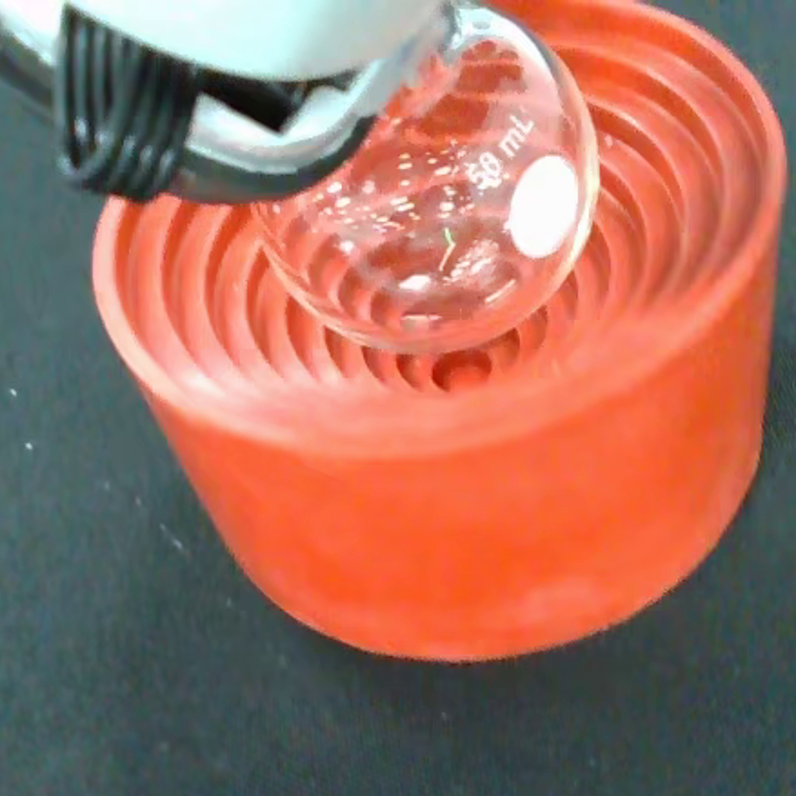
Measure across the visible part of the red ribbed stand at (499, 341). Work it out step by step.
Physical span ≈ 8.6 cm
Endpoints: (200, 497), (784, 194)
Span in the image = sqrt((784 - 200)^2 + (497 - 194)^2) = 658 px
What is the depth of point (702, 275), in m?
0.139
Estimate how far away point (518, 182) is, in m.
0.141
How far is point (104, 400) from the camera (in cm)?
21.0
